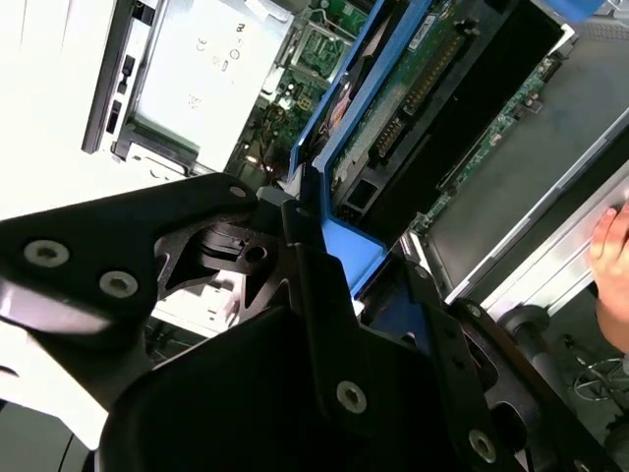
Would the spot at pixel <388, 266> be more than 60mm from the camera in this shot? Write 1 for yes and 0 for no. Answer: 1
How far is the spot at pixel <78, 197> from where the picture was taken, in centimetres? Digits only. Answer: 50.8
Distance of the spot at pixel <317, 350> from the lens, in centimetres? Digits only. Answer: 7.2
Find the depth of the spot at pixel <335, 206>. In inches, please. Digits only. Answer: 5.5
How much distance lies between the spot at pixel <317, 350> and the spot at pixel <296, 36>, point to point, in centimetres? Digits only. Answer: 35.4
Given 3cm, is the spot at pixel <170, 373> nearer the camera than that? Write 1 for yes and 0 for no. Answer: 0
